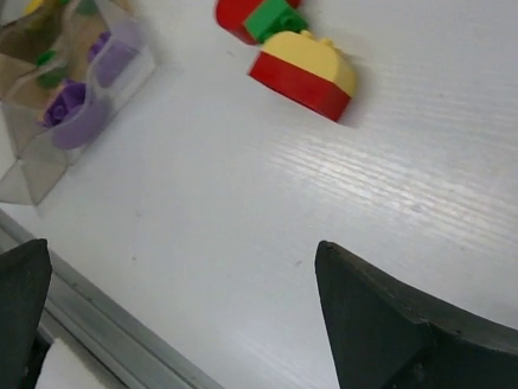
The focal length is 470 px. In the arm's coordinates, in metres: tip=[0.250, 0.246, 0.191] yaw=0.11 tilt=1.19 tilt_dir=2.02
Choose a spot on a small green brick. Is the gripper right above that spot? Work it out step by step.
Small green brick: pixel (274, 17)
Where the gripper would land: (377, 268)
Error right in the image ≈ -0.046 m
Error up in the image ≈ 0.169 m
Image right, in the arm's axes = (cos(yaw), sin(yaw)) = (cos(0.11), sin(0.11)) = (0.994, 0.110)
Image up, in the arm's axes = (-sin(yaw), cos(yaw)) = (-0.110, 0.994)
Move = error right × image right + error up × image up = -0.046 × (0.994, 0.110) + 0.169 × (-0.110, 0.994) = (-0.064, 0.163) m
Target = tip + move = (0.250, 0.246) + (-0.064, 0.163) = (0.186, 0.409) m
Length of the move = √((-0.064)² + 0.163²) = 0.175 m
Lined up (within 0.02 m)? 0.175 ≥ 0.02, so no
